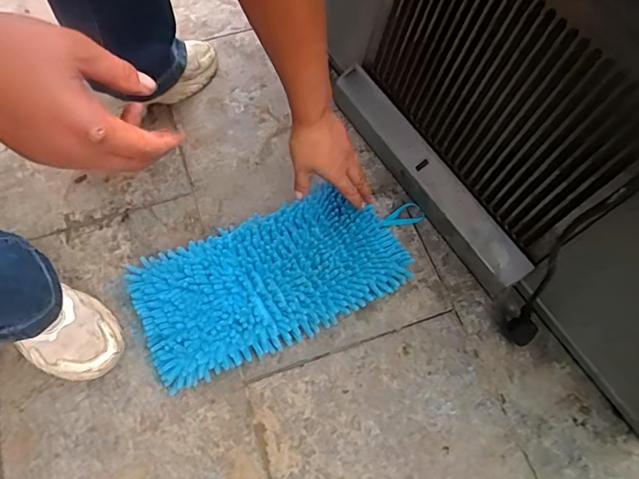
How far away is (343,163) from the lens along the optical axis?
53.0 cm

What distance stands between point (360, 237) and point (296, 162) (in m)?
0.155

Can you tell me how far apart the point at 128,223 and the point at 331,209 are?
304 millimetres

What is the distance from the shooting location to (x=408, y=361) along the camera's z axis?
60.2cm

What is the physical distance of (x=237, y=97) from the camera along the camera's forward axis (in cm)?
75.1

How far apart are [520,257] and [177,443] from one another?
49.9 centimetres

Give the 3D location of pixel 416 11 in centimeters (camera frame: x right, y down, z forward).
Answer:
(12.4, -28.9, 56.7)

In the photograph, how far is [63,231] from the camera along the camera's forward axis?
2.148 feet

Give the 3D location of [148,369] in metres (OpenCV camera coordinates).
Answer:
(-0.224, 0.171, 0.586)

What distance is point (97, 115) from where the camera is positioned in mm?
249

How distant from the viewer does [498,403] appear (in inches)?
23.25

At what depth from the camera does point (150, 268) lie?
59.0cm

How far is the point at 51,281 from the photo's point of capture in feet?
1.747

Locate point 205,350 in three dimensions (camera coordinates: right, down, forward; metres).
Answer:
(-0.142, 0.138, 0.557)

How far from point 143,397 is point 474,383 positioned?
43.1cm

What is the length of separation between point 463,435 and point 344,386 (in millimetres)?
163

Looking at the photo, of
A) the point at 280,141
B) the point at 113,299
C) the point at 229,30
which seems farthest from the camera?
the point at 229,30

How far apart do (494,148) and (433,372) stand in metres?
0.302

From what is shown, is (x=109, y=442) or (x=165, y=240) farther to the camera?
(x=165, y=240)

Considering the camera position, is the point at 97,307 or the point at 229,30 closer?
the point at 97,307

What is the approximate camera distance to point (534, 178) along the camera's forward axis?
1.834 ft

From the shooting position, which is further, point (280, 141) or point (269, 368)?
point (280, 141)

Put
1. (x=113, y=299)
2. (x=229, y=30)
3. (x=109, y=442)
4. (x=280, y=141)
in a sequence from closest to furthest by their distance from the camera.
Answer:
(x=109, y=442) → (x=113, y=299) → (x=280, y=141) → (x=229, y=30)
